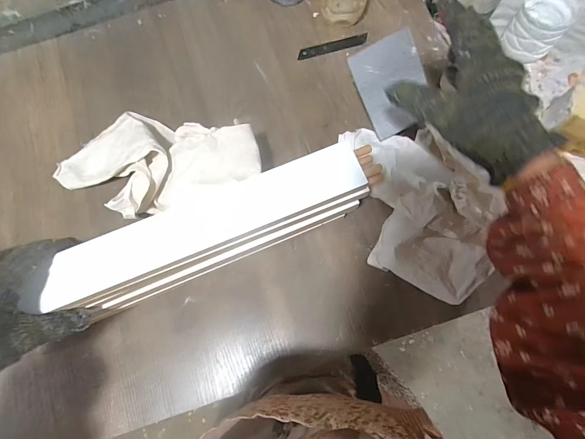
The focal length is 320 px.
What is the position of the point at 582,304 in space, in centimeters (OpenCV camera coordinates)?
(20.2, 6.0, 21.9)

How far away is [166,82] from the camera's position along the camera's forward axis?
1.474 feet

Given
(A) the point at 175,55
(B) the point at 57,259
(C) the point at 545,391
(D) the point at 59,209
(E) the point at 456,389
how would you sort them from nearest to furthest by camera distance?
(C) the point at 545,391, (B) the point at 57,259, (D) the point at 59,209, (A) the point at 175,55, (E) the point at 456,389

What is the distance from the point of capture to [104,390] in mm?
352

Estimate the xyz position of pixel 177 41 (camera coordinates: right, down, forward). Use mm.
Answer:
(-158, -246, 464)

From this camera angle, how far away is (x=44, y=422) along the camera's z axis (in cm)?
34.4

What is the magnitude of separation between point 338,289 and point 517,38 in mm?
384

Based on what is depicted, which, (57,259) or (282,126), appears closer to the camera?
(57,259)

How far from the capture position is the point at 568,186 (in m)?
0.228

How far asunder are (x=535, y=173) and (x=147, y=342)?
1.332 ft

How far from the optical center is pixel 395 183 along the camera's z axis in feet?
1.170

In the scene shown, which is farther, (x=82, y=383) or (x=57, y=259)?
(x=82, y=383)

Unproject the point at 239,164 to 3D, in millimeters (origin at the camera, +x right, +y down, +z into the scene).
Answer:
(-56, -59, 355)

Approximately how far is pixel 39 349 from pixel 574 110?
0.654 m

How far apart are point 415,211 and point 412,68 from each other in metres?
0.156

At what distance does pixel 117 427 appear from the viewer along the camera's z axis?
33.9cm

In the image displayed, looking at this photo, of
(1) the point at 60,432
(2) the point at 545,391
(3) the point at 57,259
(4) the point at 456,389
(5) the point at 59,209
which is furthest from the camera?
(4) the point at 456,389

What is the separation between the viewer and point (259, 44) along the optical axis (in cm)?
45.5

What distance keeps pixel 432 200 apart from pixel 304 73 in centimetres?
24.6

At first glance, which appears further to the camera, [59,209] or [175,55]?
[175,55]

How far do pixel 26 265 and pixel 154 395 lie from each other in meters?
0.189

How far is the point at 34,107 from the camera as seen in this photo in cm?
44.6

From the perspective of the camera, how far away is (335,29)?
45.6 centimetres
